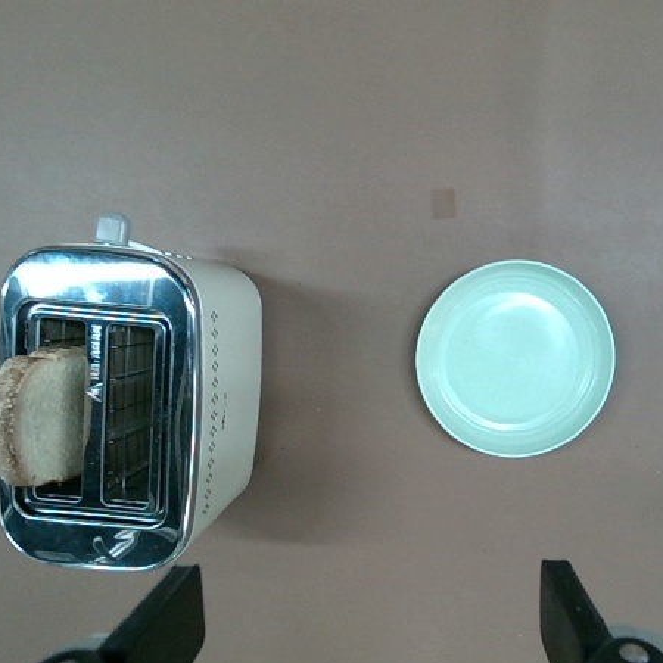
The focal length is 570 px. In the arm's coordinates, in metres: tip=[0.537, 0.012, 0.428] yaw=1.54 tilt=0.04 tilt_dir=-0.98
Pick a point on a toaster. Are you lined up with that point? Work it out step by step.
Toaster: at (217, 398)
Spot straight below the gripper: (415, 374)
Error right in the picture ≈ -0.158 m
Error up in the picture ≈ 0.000 m
Picture right, in the arm's axes = (cos(yaw), sin(yaw)) = (cos(1.54), sin(1.54)) = (0.031, 1.000)
Picture up, in the arm's axes = (-sin(yaw), cos(yaw)) = (-1.000, 0.031)
Move = error right * picture right + error up * picture up = -0.158 * (0.031, 1.000) + 0.000 * (-1.000, 0.031) = (-0.005, -0.158) m
Target = tip + move = (0.537, 0.012) + (-0.005, -0.158) = (0.532, -0.146) m
Distance to move = sqrt((-0.005)^2 + (-0.158)^2) = 0.158 m
Lined up (within 0.02 m)? 0.158 >= 0.02, so no
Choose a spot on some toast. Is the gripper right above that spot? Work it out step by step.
Toast: at (36, 419)
Spot straight below the gripper: (415, 374)
Error right in the picture ≈ -0.263 m
Error up in the picture ≈ -0.001 m
Picture right, in the arm's axes = (cos(yaw), sin(yaw)) = (cos(1.54), sin(1.54)) = (0.031, 1.000)
Picture up, in the arm's axes = (-sin(yaw), cos(yaw)) = (-1.000, 0.031)
Move = error right * picture right + error up * picture up = -0.263 * (0.031, 1.000) + (-0.001) * (-1.000, 0.031) = (-0.007, -0.263) m
Target = tip + move = (0.537, 0.012) + (-0.007, -0.263) = (0.530, -0.251) m
Distance to move = sqrt((-0.007)^2 + (-0.263)^2) = 0.263 m
Lined up (within 0.02 m)? 0.263 >= 0.02, so no
